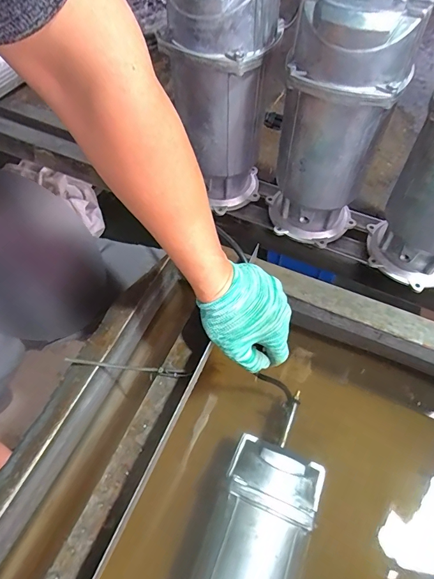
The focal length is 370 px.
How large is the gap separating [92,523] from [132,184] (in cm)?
32.6

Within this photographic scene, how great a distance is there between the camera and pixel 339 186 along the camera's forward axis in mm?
467

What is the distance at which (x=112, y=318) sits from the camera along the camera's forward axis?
494 mm

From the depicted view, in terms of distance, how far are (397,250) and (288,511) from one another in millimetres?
365

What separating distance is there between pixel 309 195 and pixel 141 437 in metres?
0.360

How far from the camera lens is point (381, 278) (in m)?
0.531

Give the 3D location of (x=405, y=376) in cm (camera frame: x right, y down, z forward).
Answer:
(28.0, 12.8, 54.3)

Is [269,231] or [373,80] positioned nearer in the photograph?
[373,80]

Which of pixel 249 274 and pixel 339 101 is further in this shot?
pixel 249 274

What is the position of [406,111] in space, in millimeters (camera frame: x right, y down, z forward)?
(395, -372, 744)

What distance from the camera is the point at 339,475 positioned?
21.65 inches

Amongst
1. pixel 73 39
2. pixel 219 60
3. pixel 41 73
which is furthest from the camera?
pixel 219 60

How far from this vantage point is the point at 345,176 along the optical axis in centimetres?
45.3

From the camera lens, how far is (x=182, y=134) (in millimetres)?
292

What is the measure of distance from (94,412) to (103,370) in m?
0.076

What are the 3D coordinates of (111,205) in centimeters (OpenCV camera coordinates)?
(-45.5, -36.6, 159.1)

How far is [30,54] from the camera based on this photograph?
22.6cm

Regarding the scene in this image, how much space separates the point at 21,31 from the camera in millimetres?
205

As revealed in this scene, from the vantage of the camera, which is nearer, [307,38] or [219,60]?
[307,38]

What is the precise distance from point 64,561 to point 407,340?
1.472ft

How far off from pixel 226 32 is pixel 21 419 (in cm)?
125.5

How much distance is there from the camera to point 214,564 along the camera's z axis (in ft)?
1.426

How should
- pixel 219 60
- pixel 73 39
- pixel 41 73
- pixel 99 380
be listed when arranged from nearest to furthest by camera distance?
pixel 73 39, pixel 41 73, pixel 219 60, pixel 99 380
